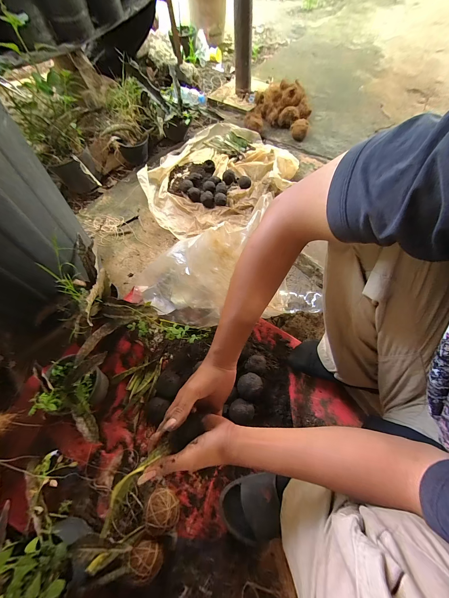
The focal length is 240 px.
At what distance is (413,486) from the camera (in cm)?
26.3

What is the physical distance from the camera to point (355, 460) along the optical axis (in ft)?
0.96

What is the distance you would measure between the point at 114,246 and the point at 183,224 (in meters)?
0.27

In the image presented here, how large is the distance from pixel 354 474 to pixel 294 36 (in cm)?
274.9

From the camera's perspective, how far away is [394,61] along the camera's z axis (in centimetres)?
144.0

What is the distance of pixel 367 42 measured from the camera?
1.63 meters

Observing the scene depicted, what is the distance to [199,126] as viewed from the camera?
1.32 m

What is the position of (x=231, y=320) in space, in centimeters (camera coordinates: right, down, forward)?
(0.9, 3.1, 34.2)

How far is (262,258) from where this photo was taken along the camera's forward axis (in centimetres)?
30.1

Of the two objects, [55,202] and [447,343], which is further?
[55,202]

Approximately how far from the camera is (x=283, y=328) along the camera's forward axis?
2.285 ft

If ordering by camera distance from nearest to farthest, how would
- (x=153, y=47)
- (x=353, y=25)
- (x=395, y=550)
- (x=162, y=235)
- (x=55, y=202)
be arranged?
(x=395, y=550)
(x=55, y=202)
(x=162, y=235)
(x=153, y=47)
(x=353, y=25)

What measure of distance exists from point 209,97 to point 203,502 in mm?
1811

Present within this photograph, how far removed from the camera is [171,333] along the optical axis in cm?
62.0

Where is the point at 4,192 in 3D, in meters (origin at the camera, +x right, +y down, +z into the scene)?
(-0.420, -0.204, 0.461)

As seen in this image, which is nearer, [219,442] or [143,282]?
[219,442]

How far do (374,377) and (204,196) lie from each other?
0.82m

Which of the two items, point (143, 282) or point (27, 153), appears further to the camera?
point (143, 282)

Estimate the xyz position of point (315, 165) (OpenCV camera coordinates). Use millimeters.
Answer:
(395, -584, 1055)

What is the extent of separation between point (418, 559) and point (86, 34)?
1751mm

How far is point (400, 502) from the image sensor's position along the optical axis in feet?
0.87

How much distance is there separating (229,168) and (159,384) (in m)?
0.94

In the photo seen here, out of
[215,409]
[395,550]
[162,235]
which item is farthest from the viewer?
[162,235]
